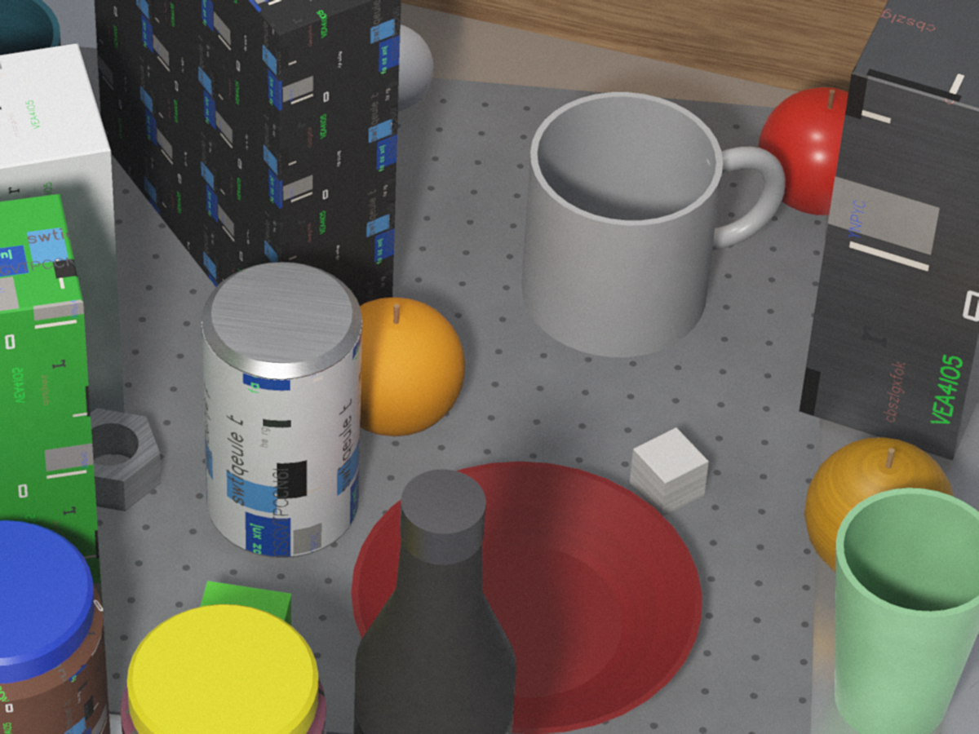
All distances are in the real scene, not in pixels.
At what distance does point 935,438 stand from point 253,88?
0.342 m

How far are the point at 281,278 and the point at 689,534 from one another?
21.8 cm

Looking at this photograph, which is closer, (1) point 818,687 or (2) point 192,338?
(1) point 818,687

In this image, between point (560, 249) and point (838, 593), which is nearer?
point (838, 593)

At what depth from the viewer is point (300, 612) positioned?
1501 mm

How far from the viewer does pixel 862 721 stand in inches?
57.63

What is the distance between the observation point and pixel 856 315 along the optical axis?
1534mm

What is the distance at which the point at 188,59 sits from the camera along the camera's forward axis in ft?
5.080

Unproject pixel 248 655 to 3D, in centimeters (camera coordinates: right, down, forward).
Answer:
(-8.9, 10.7, 130.4)

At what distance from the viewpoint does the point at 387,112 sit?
151.8 centimetres

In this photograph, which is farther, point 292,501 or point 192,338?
point 192,338

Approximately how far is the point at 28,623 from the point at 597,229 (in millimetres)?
343

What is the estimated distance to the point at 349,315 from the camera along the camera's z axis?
1.453m

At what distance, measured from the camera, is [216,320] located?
144.7cm

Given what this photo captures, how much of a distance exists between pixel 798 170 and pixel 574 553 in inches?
9.24

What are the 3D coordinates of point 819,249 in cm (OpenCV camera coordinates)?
(15.5, -5.6, 166.3)

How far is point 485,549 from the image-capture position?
152.3 centimetres
